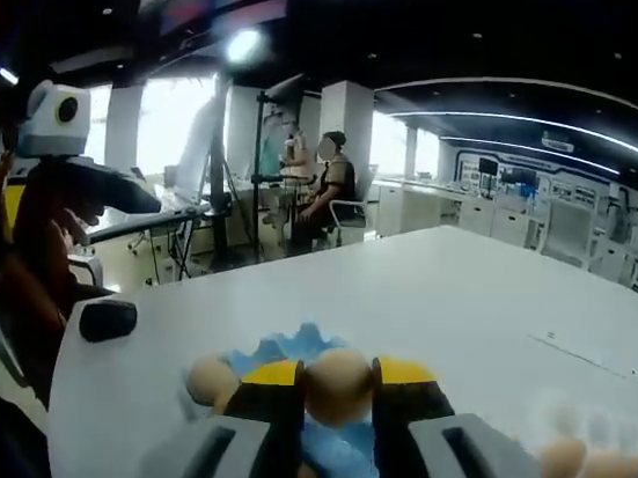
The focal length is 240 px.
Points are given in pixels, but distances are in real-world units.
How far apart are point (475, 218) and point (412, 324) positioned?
2396mm

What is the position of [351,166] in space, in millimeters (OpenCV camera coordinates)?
(260, -602, 1933)

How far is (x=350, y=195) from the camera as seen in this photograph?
195.1 cm

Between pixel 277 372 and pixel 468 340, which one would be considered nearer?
pixel 277 372

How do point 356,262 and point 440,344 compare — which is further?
point 356,262

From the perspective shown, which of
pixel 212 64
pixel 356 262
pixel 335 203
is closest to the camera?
pixel 356 262

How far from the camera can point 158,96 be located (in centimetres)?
295.9

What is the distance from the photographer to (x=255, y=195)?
1.64 metres

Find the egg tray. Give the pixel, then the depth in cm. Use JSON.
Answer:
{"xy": [300, 344], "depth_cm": 22.7}

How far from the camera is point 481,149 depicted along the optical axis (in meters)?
5.22

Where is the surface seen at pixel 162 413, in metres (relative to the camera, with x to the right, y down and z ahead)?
(-0.140, 0.148, 0.136)

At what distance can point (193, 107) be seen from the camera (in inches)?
131.94

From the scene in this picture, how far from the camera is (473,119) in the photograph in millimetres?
4272

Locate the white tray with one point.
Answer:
(566, 421)

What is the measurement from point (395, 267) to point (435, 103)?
196.70 inches

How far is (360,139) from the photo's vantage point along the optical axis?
413.7 cm

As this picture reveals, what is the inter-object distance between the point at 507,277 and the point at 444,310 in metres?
0.26

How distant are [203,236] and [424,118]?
5.33 meters

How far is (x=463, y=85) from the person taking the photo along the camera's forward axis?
287.7 centimetres
